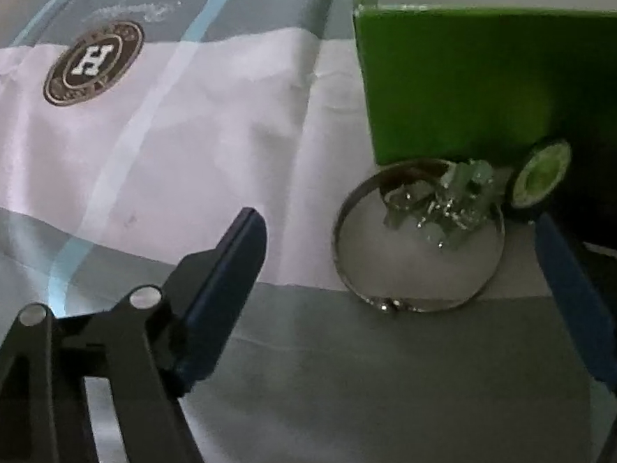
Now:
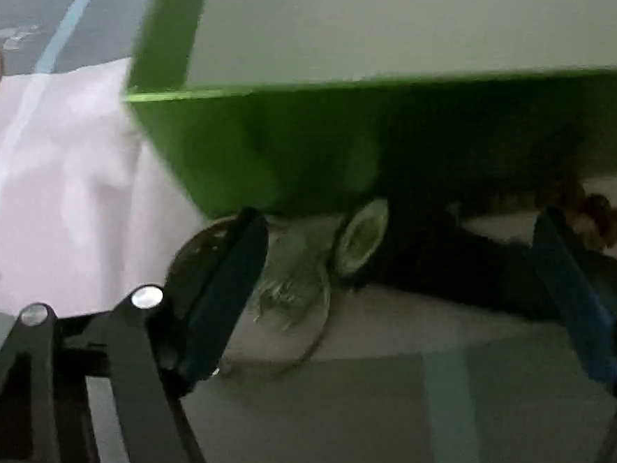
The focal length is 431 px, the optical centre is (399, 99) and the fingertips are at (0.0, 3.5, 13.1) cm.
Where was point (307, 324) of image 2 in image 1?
[479, 263]
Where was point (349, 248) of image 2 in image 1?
[526, 186]
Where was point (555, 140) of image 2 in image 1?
out of view
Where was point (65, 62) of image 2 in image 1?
[217, 32]
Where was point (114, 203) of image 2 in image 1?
[277, 152]
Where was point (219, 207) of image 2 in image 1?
[393, 153]
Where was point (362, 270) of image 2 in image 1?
[542, 204]
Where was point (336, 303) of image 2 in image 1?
[509, 242]
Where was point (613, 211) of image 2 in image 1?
out of view
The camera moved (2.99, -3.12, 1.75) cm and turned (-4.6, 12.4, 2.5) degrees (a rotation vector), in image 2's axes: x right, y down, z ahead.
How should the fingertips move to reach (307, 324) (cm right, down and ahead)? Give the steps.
Same point in image 1: (479, 263)
Lens distortion: too large to triangulate
Estimated depth ≈ 12.9 cm
Right of the camera ≈ -3.1 cm
Down from the camera ≈ 7.6 cm
From the fingertips = (right, down, depth) − fingertips = (-3.1, 7.6, 12.9) − (0.0, 3.5, 13.1) = (-3.1, 4.1, -0.2) cm
Would closing now pinch that exact spot? no
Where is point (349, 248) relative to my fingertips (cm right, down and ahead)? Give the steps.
Same point in image 1: (526, 186)
Lens distortion: small
With the camera's turn undone = (526, 186) rotated by (4.6, -12.4, -2.5) degrees = (431, 144)
Parallax in y = 144 − 248 = -104 px
Pixels from centre = 144 − 99 = 45 px
Depth = (focal length × move down − pixels from centre × move ahead) / parallax = (431 × (-3.12) − 45 × 1.75) / (-104) = (-1344.72 − 78.75) / (-104) = -1423.47 / (-104) = 13.7 cm
Right of the camera ≈ -1.7 cm
Down from the camera ≈ 5.0 cm
From the fingertips = (right, down, depth) − fingertips = (-1.7, 5.0, 13.7) − (0.0, 3.5, 13.1) = (-1.7, 1.5, 0.6) cm
Would closing now pinch that exact spot? maybe
